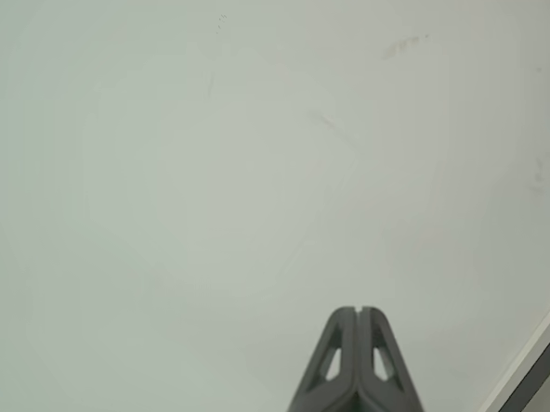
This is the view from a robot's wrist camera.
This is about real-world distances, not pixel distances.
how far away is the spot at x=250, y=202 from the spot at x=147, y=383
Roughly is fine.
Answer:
34 cm
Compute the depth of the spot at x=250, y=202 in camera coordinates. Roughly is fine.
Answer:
59 cm
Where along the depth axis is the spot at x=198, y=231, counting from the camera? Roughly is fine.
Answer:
61 cm
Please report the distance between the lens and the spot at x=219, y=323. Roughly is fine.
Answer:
65 cm
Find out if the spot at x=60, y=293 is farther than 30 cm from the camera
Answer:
Yes
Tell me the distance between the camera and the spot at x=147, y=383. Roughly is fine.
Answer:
70 cm
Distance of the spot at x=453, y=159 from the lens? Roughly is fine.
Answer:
54 cm
